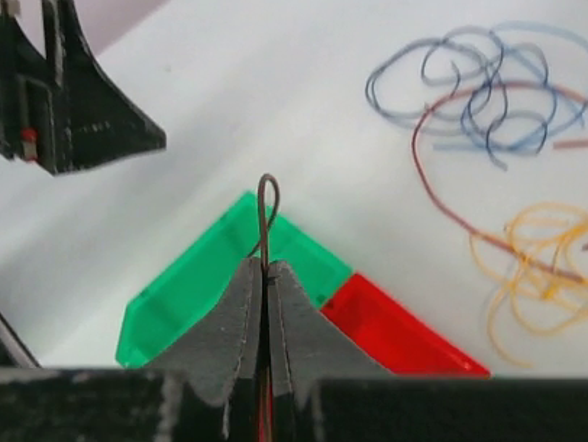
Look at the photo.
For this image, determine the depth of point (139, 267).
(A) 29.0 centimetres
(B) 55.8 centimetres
(B)

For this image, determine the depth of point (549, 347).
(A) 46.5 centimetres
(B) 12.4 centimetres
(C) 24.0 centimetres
(A)

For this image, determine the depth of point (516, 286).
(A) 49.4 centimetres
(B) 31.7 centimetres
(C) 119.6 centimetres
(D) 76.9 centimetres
(A)

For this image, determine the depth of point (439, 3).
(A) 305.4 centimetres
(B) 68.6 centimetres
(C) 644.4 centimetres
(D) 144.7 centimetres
(B)

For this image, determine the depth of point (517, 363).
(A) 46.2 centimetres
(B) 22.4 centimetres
(A)

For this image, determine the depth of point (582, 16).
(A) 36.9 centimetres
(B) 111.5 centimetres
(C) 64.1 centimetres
(C)

